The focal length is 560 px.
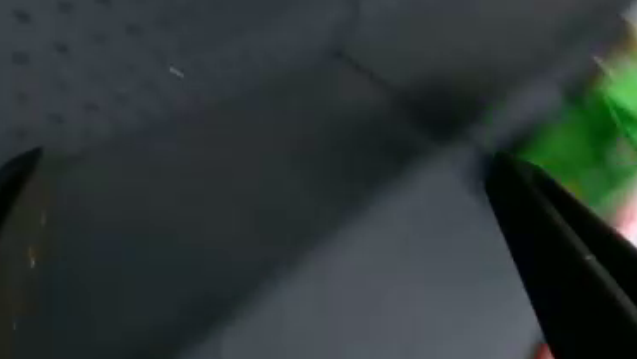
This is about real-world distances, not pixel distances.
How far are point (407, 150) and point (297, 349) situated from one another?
23.5 centimetres

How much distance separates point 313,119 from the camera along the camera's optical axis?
1.589 ft

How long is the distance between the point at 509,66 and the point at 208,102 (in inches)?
14.82

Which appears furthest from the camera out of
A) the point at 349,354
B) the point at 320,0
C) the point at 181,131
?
the point at 320,0

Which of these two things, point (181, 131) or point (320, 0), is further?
point (320, 0)

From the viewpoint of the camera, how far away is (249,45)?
45.6 cm

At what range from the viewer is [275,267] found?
13.50 inches

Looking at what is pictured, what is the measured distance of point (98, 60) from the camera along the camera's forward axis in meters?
0.335

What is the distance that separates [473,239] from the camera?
421 mm

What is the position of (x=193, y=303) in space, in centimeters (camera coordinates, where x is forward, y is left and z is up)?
(31.0, 7.0, -7.0)

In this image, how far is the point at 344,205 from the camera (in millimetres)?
406

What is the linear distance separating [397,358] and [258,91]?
0.268m

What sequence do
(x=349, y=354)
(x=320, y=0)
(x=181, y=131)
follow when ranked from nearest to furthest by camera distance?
(x=349, y=354), (x=181, y=131), (x=320, y=0)

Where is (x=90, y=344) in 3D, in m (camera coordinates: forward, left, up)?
(0.274, 0.116, -0.085)

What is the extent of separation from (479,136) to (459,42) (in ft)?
0.673

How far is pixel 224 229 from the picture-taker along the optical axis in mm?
353

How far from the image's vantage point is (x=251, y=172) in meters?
0.400

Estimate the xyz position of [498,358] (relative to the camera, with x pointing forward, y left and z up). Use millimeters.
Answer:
(340, -103, -103)

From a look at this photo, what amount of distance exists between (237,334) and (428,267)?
14.2 cm

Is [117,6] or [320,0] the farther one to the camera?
[320,0]

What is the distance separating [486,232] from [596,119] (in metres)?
0.106

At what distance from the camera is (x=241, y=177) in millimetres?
393

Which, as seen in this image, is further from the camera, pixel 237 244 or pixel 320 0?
pixel 320 0
